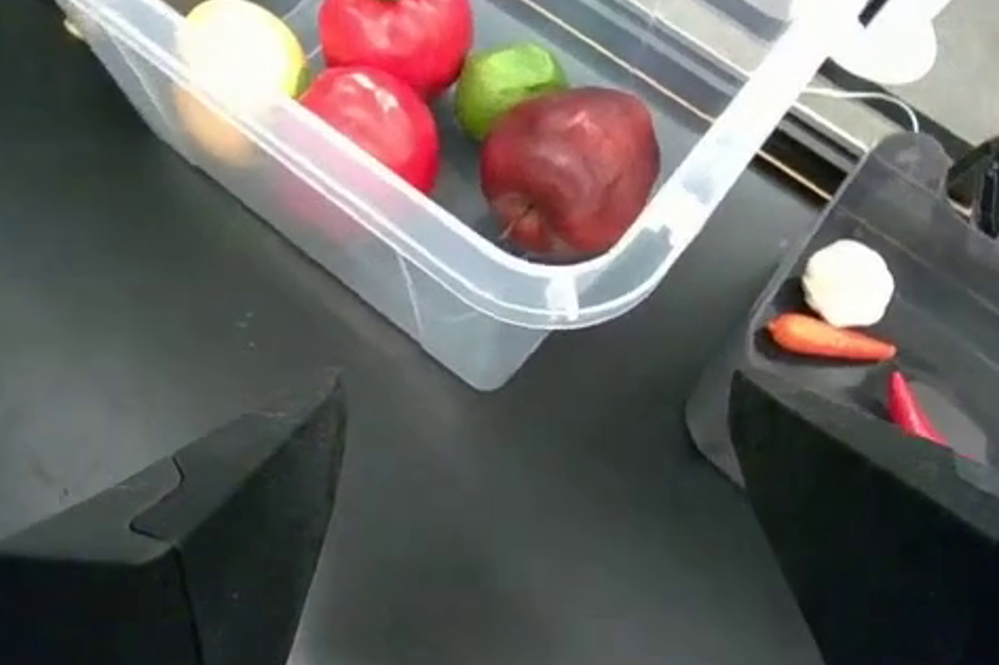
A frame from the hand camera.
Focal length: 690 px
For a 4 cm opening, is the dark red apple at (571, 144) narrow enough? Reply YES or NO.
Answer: NO.
